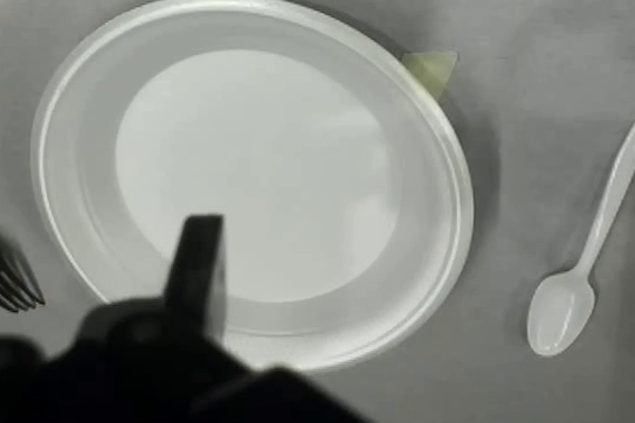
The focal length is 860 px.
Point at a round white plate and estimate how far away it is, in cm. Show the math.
Position in the image: (253, 164)
Opposite edges: (49, 85), (463, 265)
Size in pixels = √((463 − 49)² + (265 − 85)²) = 451 px
Actual size ≈ 22.8 cm
Depth = focal length × actual size / size in pixels = 860 × 22.8 / 451 = 43.5 cm
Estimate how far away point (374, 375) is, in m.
0.501
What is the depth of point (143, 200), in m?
0.468
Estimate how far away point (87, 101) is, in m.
0.446
